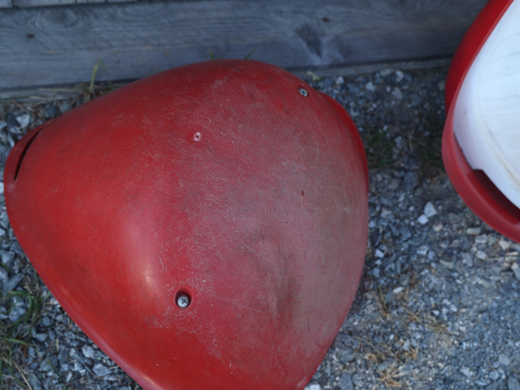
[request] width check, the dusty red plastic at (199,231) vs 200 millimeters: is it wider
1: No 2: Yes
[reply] 2
